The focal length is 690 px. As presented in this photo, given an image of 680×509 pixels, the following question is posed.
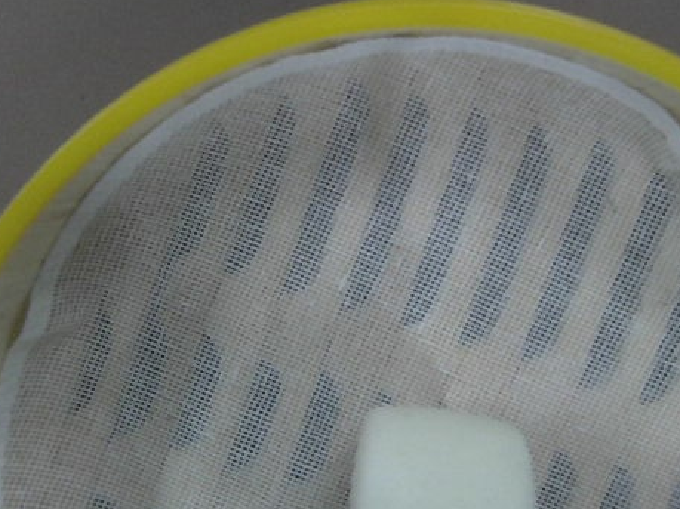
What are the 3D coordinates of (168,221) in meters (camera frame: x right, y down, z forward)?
(-0.041, -0.008, 0.168)

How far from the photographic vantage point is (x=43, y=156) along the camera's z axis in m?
0.199

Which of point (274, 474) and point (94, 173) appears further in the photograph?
point (274, 474)

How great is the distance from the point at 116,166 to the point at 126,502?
0.282 feet

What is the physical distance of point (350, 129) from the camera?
163 mm

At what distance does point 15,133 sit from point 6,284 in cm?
6.4

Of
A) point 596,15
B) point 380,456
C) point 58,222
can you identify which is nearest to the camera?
point 380,456

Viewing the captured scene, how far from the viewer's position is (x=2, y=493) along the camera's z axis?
168 mm

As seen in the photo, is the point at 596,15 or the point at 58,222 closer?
the point at 58,222

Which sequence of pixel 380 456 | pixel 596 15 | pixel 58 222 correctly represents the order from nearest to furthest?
pixel 380 456, pixel 58 222, pixel 596 15

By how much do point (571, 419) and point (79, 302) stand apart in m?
0.123

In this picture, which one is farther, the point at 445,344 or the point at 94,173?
the point at 445,344

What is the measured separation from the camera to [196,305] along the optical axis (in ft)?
0.578

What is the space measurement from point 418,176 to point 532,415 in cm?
6.6

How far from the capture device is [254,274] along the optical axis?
0.571 feet

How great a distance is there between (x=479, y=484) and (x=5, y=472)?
0.365ft

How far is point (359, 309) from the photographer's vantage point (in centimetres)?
17.3

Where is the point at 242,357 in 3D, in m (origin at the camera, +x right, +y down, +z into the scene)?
(-0.024, 0.026, 0.177)

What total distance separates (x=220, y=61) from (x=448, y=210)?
6.5 centimetres

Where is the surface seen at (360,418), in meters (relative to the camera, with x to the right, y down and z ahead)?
(0.005, 0.041, 0.175)

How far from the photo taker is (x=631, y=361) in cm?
16.8

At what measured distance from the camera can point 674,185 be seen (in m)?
0.157

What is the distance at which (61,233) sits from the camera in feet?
0.522
